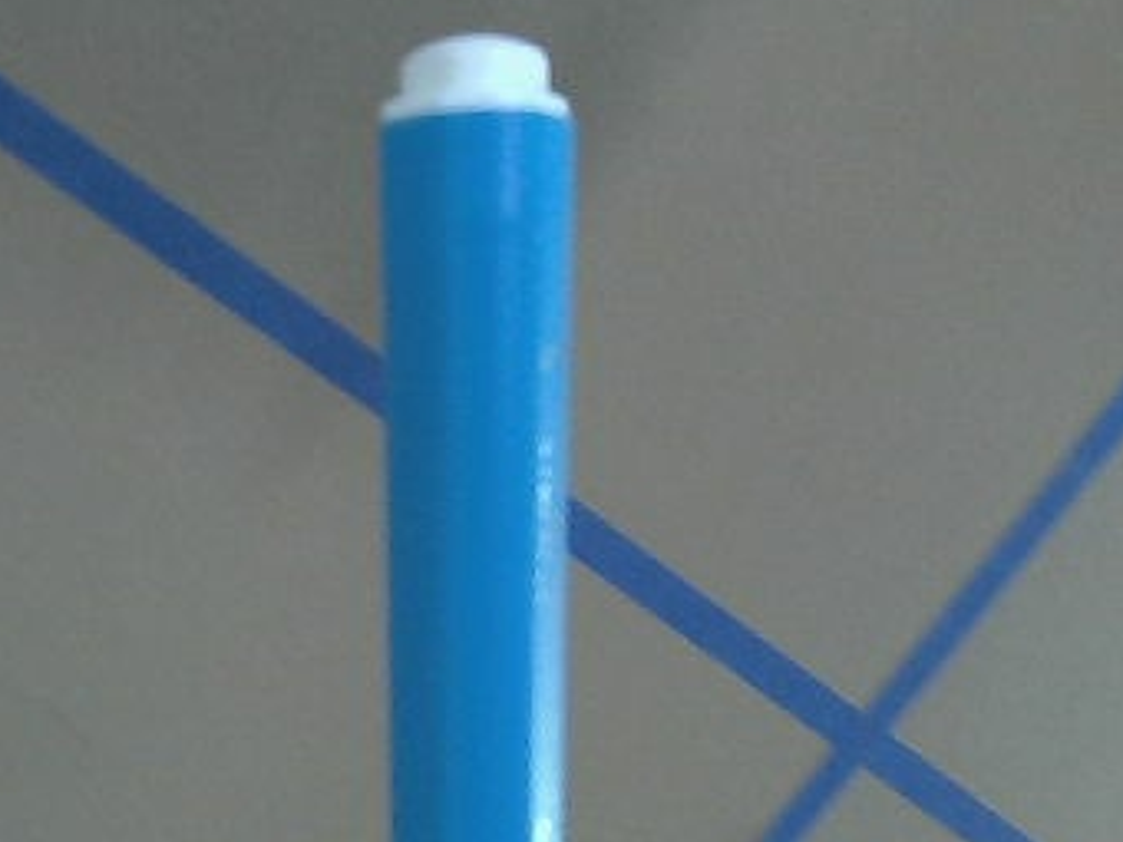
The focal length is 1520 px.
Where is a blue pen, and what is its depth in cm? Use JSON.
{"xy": [477, 123], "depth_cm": 10.5}
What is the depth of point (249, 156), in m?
0.279
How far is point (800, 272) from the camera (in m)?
0.316
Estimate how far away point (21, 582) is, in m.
0.289
